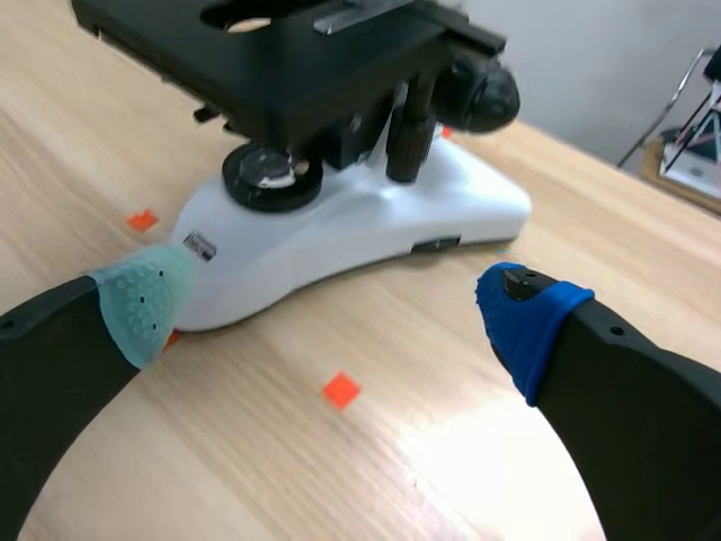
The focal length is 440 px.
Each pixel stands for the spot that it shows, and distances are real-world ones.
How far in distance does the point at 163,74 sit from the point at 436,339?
0.23 metres

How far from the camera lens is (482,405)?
291mm

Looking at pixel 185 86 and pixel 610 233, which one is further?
pixel 610 233

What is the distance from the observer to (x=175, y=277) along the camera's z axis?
0.12 metres

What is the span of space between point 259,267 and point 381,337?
0.10 meters

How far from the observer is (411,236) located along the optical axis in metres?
0.33

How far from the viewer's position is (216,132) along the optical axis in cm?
43.6

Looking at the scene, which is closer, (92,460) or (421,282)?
(92,460)

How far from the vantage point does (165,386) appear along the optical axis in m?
0.27

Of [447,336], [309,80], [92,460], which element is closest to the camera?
[309,80]

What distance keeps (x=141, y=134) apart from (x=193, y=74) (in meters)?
0.30

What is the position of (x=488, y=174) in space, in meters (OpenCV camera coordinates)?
(0.098, -0.077, 0.360)

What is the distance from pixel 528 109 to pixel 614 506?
143.1 centimetres

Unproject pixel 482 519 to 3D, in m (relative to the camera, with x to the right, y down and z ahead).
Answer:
(0.065, 0.143, 0.248)

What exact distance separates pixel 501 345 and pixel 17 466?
4.19 inches

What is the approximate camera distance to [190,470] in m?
0.25

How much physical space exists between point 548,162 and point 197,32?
1.287 ft

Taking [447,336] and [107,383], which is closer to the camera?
[107,383]

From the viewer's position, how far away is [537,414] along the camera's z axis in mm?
291

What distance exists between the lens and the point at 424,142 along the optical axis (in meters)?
0.27

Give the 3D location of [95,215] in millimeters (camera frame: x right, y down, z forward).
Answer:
(-220, -42, 352)

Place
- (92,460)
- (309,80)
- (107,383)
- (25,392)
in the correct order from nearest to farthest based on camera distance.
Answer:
(25,392) → (107,383) → (309,80) → (92,460)

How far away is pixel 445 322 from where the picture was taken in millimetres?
328
